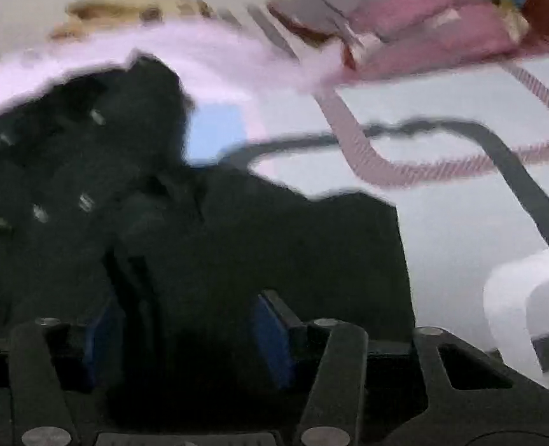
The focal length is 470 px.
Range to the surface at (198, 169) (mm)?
approx. 335 mm
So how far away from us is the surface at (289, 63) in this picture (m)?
approx. 0.722 m
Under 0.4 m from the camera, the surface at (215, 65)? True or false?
false
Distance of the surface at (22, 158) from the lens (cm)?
approx. 37.2 cm
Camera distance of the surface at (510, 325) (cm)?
approx. 24.4 cm
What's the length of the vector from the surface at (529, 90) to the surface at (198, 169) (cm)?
approx. 35.0 cm
